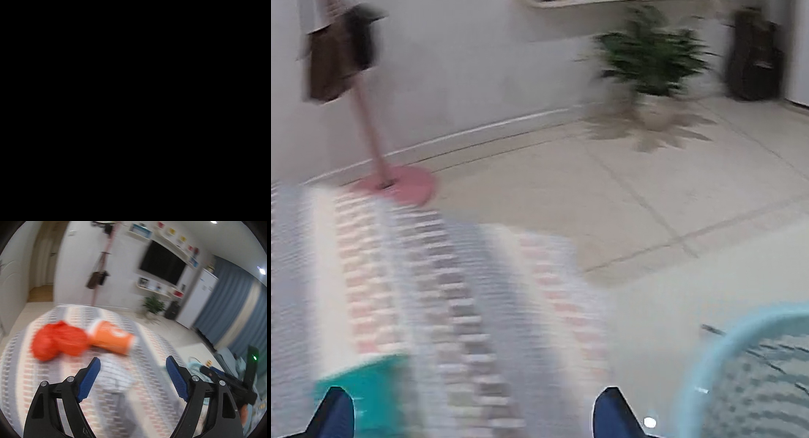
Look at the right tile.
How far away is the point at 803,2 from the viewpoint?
1840mm

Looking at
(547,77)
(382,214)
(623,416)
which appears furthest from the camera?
(547,77)

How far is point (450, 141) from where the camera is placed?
6.234 feet

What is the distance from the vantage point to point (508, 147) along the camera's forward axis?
6.281 ft

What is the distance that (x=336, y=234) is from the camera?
0.288 m

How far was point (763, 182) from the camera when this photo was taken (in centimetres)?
163.4

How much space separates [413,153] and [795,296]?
1.596 m

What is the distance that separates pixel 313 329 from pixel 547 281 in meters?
0.148

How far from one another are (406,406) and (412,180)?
1.622 metres

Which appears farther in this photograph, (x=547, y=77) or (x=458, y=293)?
(x=547, y=77)

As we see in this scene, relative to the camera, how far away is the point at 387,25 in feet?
5.038

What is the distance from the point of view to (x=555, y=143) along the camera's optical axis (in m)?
1.911

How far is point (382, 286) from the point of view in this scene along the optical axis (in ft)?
0.819

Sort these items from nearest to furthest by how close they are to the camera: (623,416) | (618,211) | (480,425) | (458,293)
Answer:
(623,416) < (480,425) < (458,293) < (618,211)

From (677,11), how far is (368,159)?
1583mm

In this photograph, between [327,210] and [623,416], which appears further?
[327,210]

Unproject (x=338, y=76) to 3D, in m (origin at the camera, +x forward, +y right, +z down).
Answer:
(1.289, -0.622, -0.477)

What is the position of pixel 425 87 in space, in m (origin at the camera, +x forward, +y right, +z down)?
(1.736, -0.447, -0.544)

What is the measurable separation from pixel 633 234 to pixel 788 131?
1.200m

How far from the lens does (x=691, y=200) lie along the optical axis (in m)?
1.557

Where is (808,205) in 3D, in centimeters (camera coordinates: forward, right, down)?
(152.0, 103.9, -9.1)

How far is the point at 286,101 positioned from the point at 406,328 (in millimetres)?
1657

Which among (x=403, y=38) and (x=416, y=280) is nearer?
(x=416, y=280)
